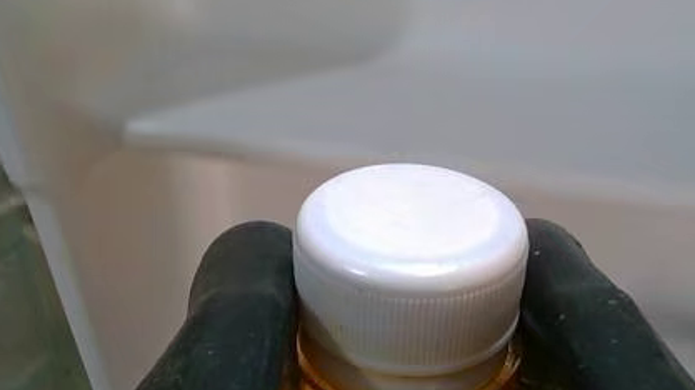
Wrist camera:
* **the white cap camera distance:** 7cm
